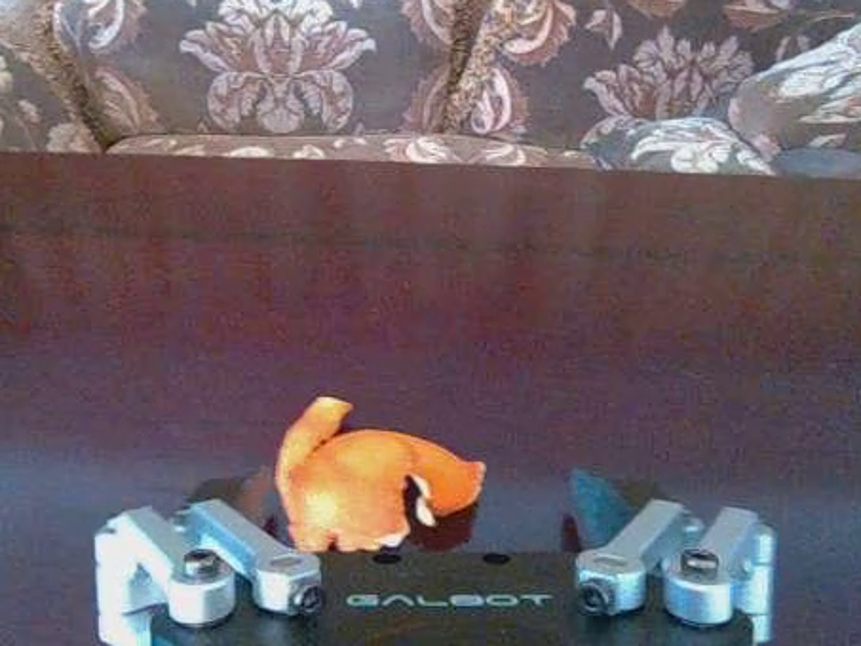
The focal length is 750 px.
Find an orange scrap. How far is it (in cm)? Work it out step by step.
Pixel: (362, 485)
Edges: (277, 456), (433, 525)
Size in the image = sqrt((433 - 277)^2 + (525 - 456)^2) = 171 px
Physical size ≈ 5.2 cm
Depth = focal length * physical size / size in the image = 750 * 5.2 / 171 = 22.8 cm
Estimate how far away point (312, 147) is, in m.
1.238
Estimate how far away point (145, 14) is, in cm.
120.4
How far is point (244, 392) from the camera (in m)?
0.258
